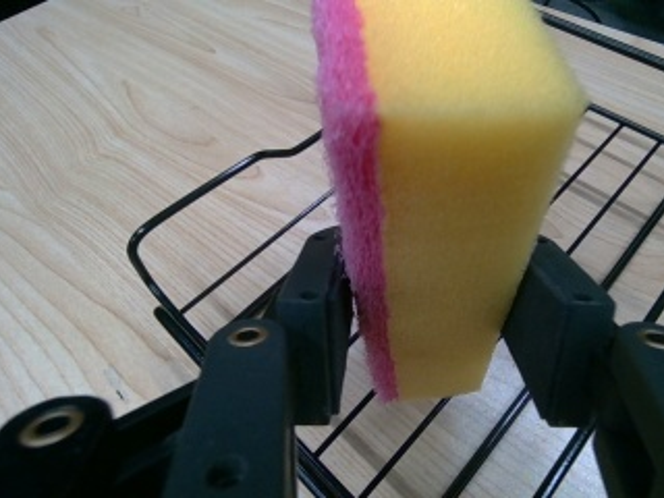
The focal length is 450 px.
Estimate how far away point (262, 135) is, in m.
0.26
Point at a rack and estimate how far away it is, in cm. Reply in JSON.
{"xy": [629, 227], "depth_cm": 21.2}
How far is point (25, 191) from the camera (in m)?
0.25
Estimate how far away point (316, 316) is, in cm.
7.3
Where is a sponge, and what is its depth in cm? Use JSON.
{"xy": [453, 98], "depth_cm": 4.1}
